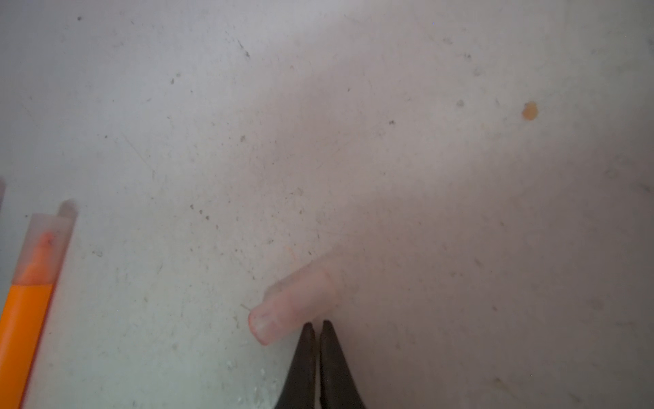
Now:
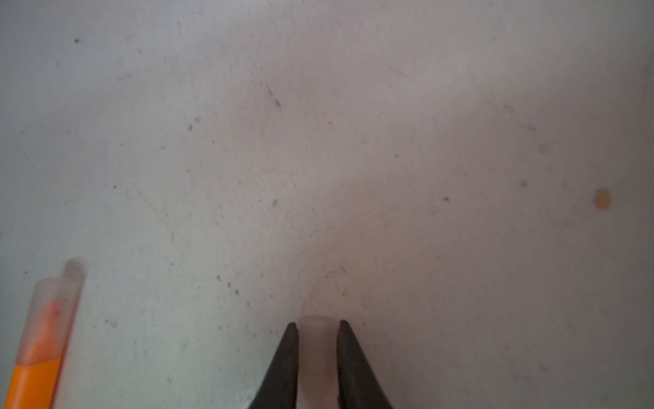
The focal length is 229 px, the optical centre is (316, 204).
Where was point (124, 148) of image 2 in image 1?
[115, 103]
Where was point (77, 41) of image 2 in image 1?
[79, 19]
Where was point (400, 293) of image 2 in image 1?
[352, 208]
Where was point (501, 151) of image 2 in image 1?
[440, 77]
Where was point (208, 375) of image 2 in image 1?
[180, 292]
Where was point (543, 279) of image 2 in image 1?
[477, 184]
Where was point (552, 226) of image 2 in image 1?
[485, 137]
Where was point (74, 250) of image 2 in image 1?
[68, 192]
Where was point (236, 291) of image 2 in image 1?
[207, 217]
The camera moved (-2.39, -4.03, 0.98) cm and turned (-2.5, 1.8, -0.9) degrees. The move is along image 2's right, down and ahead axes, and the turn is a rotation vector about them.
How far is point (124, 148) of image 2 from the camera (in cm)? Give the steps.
Same point in image 1: (115, 103)
Lens distortion: small, but non-square pixels can throw off triangulation
Depth by eye ≈ 13.5 cm
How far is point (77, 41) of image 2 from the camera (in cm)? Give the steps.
Same point in image 1: (79, 19)
Lens distortion: small, but non-square pixels can throw off triangulation
Depth by eye ≈ 15.4 cm
